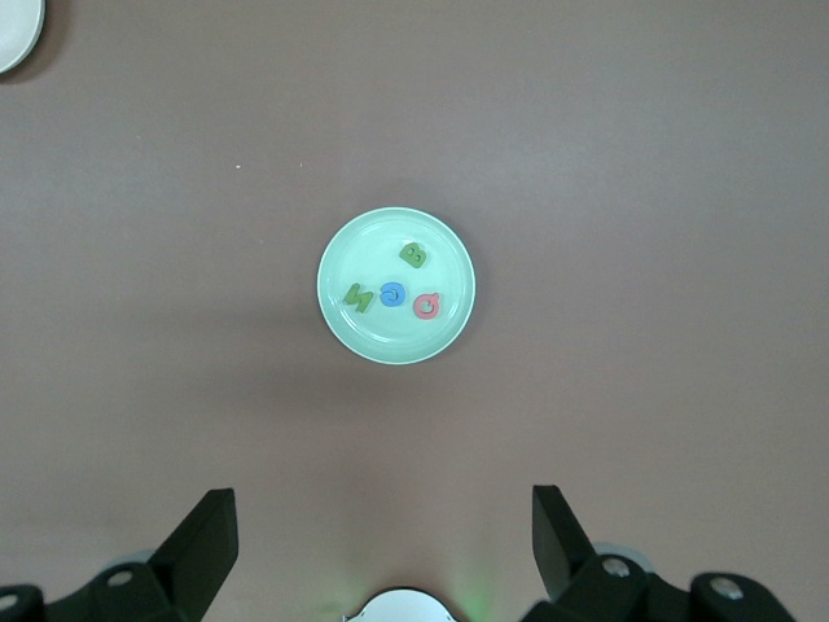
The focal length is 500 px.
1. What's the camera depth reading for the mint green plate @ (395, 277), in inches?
Depth: 25.5 in.
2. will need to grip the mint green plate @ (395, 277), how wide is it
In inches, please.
Best guess: 7.8 in.
